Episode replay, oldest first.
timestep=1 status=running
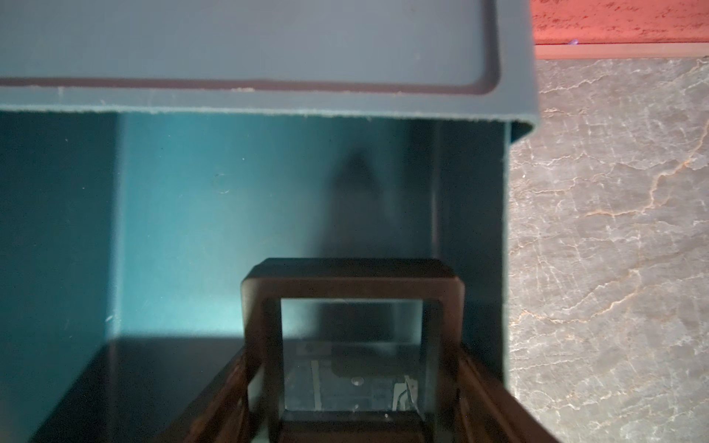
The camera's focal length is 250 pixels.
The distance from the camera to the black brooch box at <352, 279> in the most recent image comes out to 7.7cm.
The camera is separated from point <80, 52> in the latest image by 7.4cm.
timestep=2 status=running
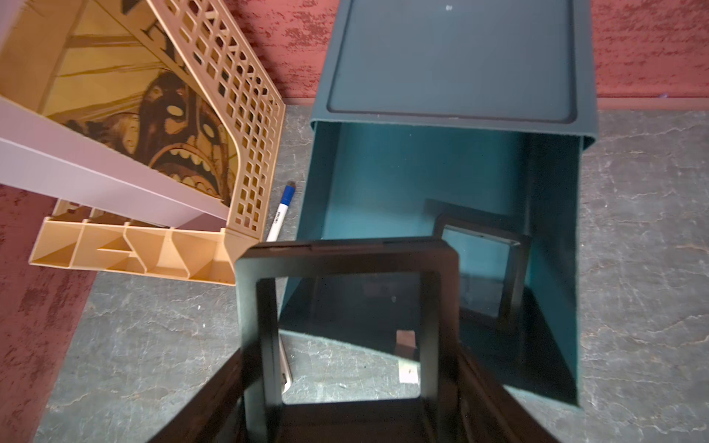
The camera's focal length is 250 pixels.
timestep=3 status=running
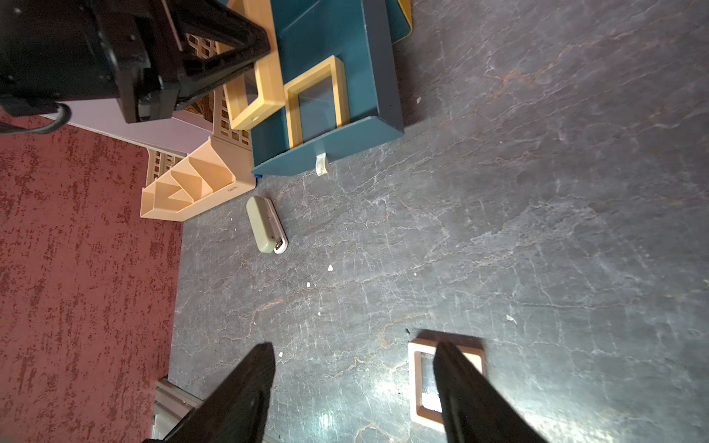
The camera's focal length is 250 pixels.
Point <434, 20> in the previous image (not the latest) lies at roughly 19.2cm from the camera.
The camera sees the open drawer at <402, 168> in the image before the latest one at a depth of 23.7cm.
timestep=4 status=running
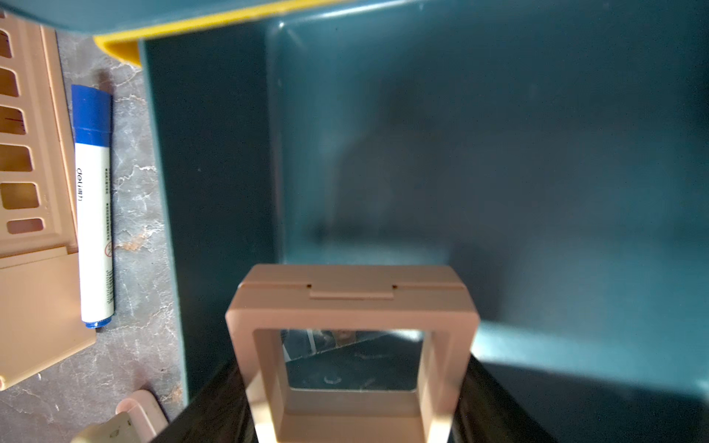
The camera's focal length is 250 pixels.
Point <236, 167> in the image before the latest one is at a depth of 46.1cm.
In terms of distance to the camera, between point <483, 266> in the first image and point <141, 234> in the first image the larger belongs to point <141, 234> in the first image.
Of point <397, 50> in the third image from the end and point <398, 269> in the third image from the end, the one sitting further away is point <397, 50> in the third image from the end.
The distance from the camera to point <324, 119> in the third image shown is 32.4cm.
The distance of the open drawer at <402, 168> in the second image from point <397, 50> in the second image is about 9.0cm.
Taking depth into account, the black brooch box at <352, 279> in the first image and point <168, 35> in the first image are 8.9cm apart.
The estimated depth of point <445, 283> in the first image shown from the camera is 7.6cm.
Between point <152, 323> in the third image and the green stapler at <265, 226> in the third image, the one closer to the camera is the green stapler at <265, 226> in the third image.
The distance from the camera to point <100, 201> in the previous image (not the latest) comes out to 59.0cm.
